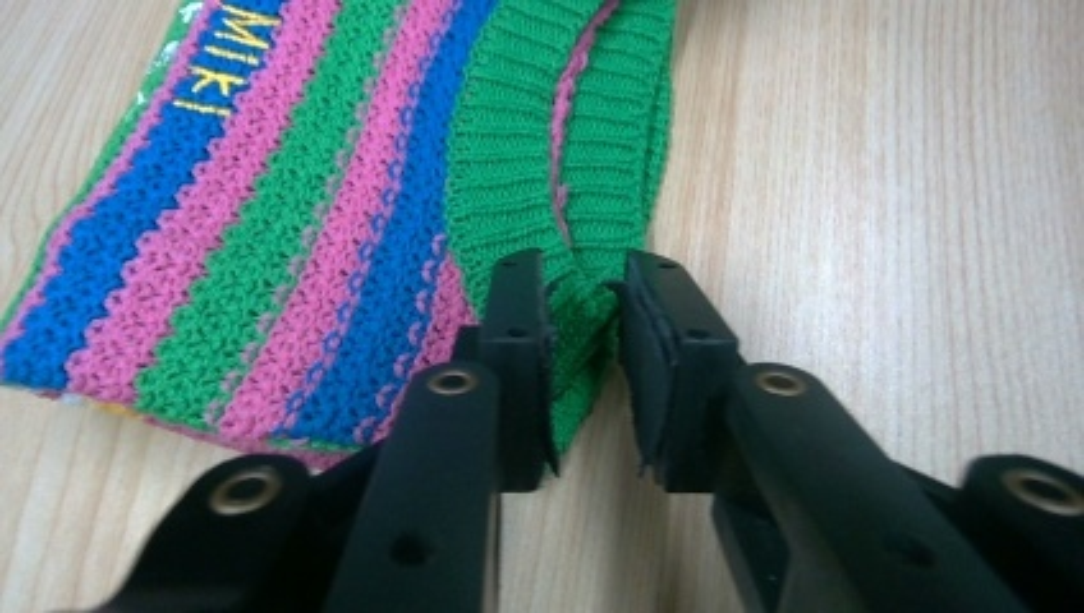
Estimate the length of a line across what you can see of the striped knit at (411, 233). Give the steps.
Real size ≈ 13.1 cm
Opposite edges: (44, 233), (645, 233)
Apparent size = 645 − 44 = 601 px
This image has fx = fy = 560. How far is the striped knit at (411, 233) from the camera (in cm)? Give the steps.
Depth = focal length × real size / apparent size = 560 × 13.1 / 601 = 12.2 cm
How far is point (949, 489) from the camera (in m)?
0.06
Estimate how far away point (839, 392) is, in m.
0.11
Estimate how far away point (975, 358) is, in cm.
10.6
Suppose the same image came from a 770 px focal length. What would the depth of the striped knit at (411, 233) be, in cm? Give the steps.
Depth = focal length × real size / apparent size = 770 × 13.1 / 601 = 16.8 cm
